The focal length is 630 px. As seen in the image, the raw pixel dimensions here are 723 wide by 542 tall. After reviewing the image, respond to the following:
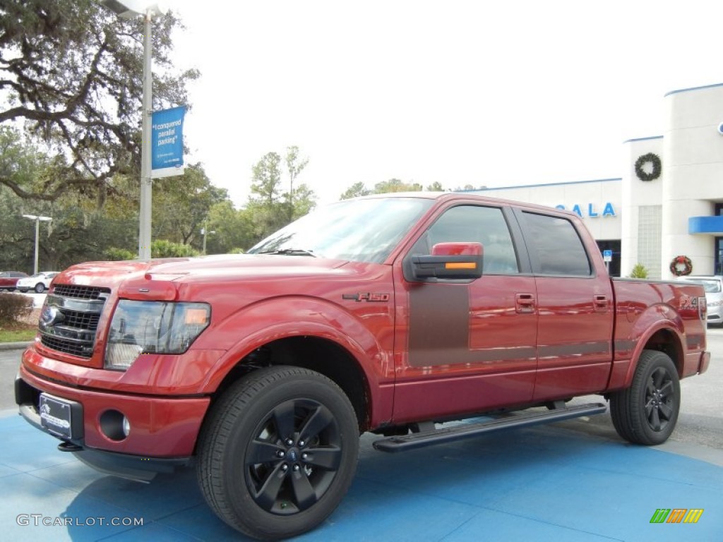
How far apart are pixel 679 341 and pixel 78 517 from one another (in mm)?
4932

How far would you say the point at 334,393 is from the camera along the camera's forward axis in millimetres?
3266

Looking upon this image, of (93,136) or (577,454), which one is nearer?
(577,454)

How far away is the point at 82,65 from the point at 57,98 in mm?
1327

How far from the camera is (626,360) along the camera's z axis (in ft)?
16.6

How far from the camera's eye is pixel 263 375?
3123 mm

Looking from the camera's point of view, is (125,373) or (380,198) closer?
(125,373)

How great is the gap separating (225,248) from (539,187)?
46451 millimetres

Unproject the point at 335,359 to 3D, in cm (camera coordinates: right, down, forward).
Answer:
(-15, 50, 358)

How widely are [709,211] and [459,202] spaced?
31.8 m

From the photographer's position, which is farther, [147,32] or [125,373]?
[147,32]

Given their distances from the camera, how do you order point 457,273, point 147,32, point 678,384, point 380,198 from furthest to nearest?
point 147,32 > point 678,384 > point 380,198 > point 457,273

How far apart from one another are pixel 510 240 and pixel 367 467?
192cm

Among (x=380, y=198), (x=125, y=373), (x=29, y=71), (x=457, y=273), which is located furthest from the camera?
(x=29, y=71)

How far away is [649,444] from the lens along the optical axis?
5.27 metres

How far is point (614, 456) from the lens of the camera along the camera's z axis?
4973 mm

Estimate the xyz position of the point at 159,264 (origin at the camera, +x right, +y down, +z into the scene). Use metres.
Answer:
(-1.09, -0.04, 3.42)

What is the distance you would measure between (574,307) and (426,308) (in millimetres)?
1488

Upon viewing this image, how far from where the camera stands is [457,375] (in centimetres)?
386

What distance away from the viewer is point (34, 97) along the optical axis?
16.7 m

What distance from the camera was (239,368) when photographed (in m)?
3.39

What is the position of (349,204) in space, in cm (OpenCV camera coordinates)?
(-9, -49, 462)

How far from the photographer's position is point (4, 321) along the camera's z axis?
1391 centimetres
